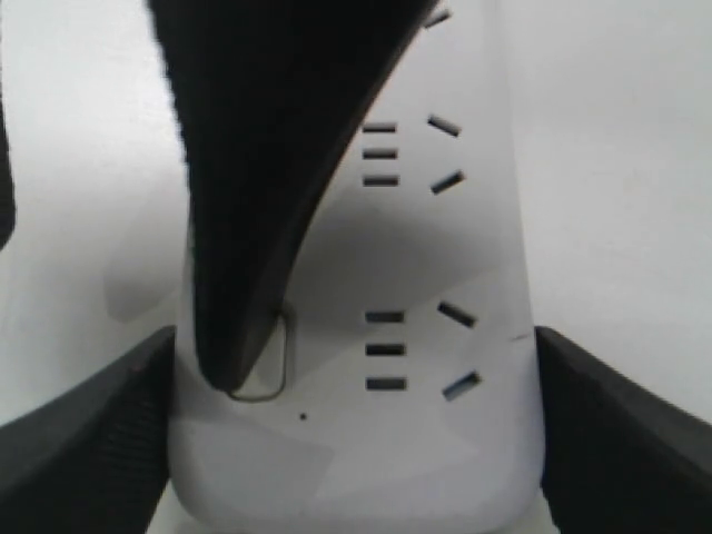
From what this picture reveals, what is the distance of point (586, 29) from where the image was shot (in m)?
0.165

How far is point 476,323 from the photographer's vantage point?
11.0cm

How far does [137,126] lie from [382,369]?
0.095m

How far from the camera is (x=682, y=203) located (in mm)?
150

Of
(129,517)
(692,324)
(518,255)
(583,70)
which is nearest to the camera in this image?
(129,517)

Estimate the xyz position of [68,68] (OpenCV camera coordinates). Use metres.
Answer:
(-0.079, -0.048, 0.153)

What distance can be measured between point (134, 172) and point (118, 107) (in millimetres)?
20

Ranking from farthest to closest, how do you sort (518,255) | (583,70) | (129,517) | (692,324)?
(583,70) → (692,324) → (518,255) → (129,517)

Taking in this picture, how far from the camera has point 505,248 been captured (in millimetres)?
116

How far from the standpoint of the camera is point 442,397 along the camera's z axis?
0.105m

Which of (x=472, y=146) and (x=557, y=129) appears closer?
(x=472, y=146)

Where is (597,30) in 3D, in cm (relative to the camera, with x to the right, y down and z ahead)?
(7.3, -6.3, 16.5)

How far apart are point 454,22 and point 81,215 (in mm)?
105

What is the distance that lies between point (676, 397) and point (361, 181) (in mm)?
93

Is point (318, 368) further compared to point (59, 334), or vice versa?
point (59, 334)

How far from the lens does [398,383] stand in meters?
0.106

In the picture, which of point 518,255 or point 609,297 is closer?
point 518,255

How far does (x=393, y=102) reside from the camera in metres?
0.128

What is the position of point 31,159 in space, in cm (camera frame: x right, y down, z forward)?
(-8.4, -2.2, 14.4)

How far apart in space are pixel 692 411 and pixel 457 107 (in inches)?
3.61

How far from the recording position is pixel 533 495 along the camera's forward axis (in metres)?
0.101

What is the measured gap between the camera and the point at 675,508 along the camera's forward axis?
0.069 m

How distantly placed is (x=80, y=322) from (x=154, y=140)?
5.0cm
